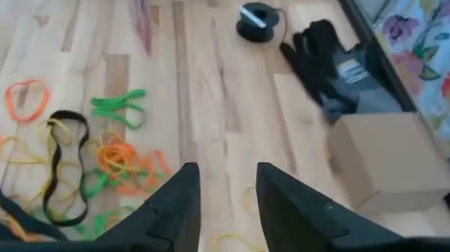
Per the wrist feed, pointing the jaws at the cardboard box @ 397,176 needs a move down.
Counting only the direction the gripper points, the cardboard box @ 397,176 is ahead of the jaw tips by 21 centimeters.
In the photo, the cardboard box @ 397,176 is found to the right of the gripper.
